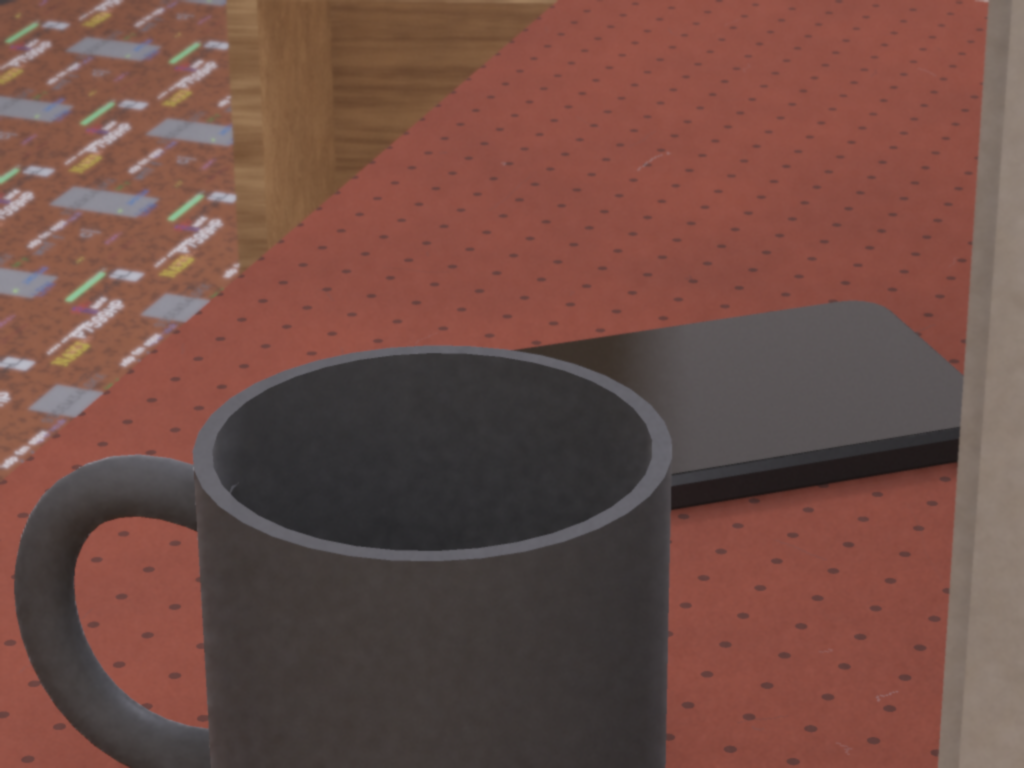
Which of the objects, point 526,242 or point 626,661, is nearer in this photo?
point 626,661

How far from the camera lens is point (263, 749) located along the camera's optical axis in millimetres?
449

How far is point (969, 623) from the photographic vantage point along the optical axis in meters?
0.31

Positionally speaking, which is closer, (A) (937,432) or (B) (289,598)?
(B) (289,598)

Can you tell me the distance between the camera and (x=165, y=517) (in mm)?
472

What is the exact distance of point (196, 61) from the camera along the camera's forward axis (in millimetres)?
3224

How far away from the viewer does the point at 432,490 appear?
49.7cm

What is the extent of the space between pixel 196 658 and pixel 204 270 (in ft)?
7.08

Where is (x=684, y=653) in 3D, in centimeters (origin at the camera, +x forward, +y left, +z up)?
(56.4, -3.3, -5.1)

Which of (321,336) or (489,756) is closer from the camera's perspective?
(489,756)

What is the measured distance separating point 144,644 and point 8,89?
2644 millimetres

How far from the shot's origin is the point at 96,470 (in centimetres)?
47.5

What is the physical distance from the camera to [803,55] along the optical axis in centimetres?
87.4

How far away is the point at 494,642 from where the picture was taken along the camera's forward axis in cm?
43.0

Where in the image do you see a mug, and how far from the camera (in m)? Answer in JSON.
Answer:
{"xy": [386, 620], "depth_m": 0.428}

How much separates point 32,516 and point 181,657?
0.293 ft

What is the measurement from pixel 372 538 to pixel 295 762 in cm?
6.3

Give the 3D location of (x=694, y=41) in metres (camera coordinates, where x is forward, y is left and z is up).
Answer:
(0.886, -0.054, 0.102)
